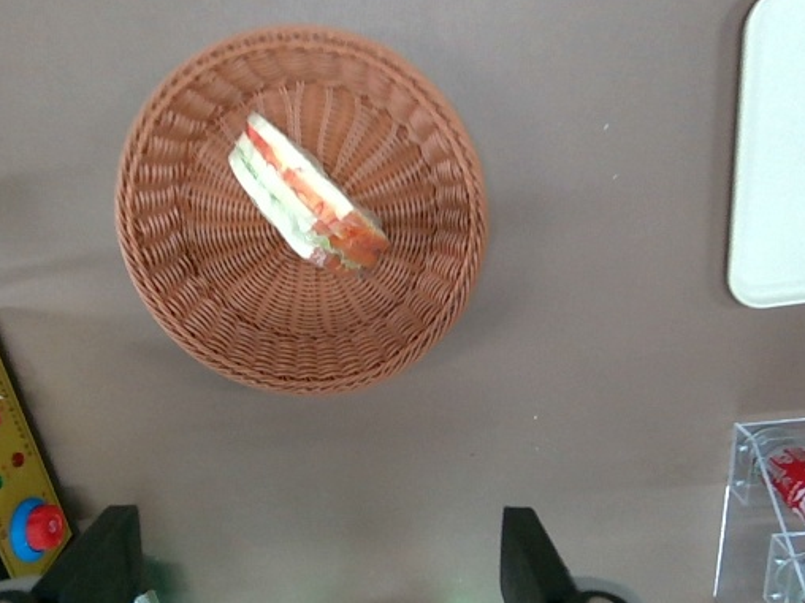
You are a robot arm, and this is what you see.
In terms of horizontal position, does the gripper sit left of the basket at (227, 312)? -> no
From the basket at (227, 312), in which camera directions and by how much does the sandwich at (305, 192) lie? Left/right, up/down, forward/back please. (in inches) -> right: 3.3, up: 3.2 and back: 5.0
